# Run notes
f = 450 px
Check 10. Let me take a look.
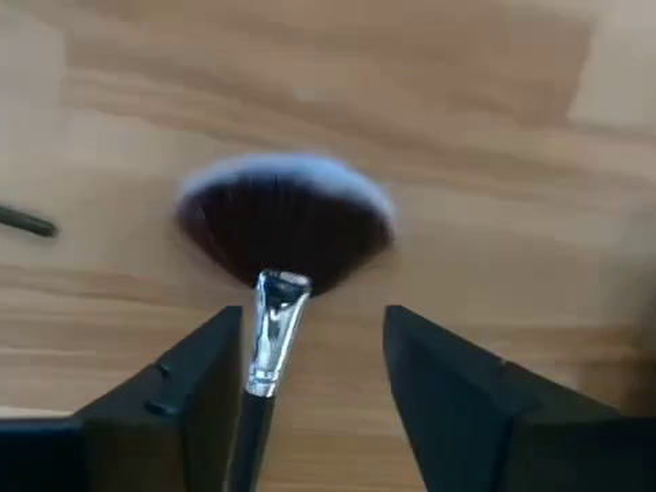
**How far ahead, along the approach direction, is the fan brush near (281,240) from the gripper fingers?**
around 37mm

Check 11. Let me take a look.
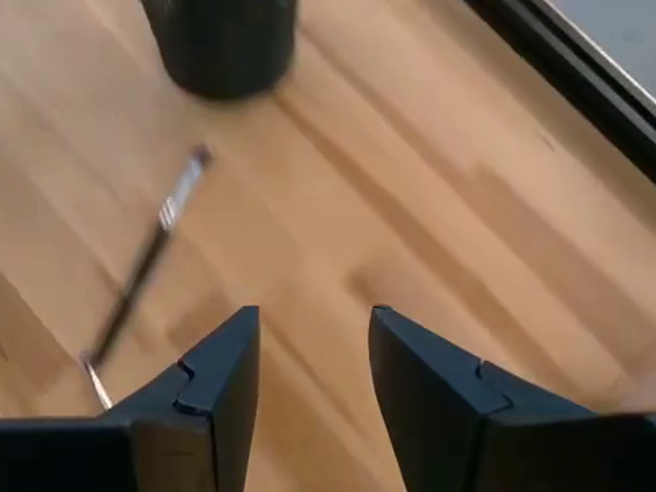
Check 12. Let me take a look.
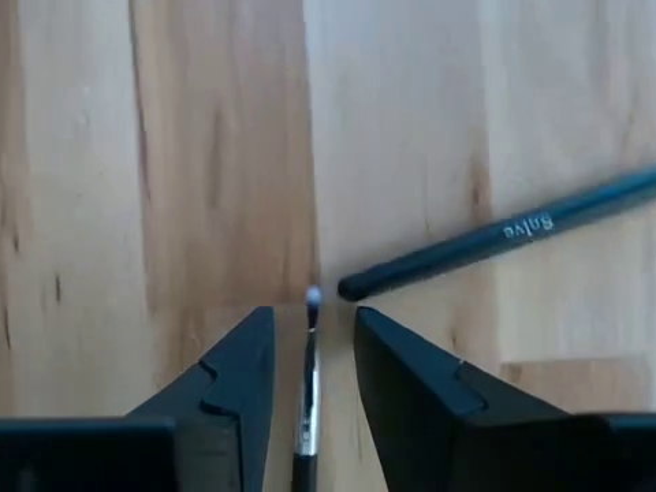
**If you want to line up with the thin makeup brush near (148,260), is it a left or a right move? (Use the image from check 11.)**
left

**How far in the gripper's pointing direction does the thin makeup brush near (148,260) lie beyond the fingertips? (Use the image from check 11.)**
around 130mm

